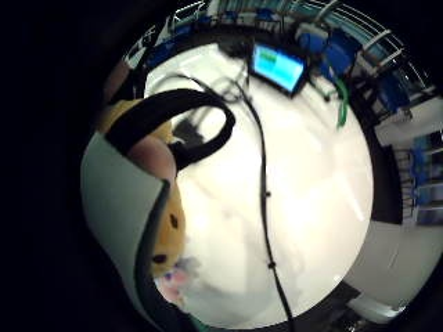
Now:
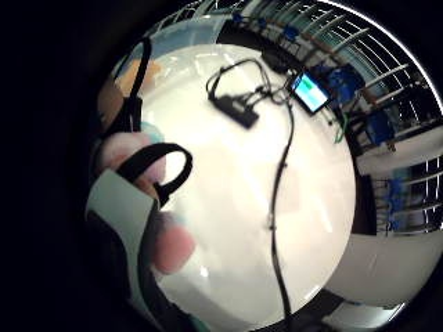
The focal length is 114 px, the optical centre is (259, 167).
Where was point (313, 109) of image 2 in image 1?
[291, 88]
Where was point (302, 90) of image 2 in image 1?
[264, 67]
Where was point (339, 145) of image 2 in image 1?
[346, 129]
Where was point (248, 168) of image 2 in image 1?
[199, 209]
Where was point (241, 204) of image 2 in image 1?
[203, 243]
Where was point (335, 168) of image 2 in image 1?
[340, 167]
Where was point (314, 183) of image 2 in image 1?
[302, 204]
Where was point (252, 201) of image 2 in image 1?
[213, 240]
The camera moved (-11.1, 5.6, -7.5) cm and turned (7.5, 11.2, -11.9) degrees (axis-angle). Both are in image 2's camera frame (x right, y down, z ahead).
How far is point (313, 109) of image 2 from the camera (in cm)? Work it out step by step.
In image 1: (291, 88)
Lens distortion: too large to triangulate
Depth ≈ 29.2 cm
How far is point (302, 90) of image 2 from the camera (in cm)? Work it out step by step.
In image 1: (264, 67)
Lens distortion: too large to triangulate
Depth ≈ 27.5 cm
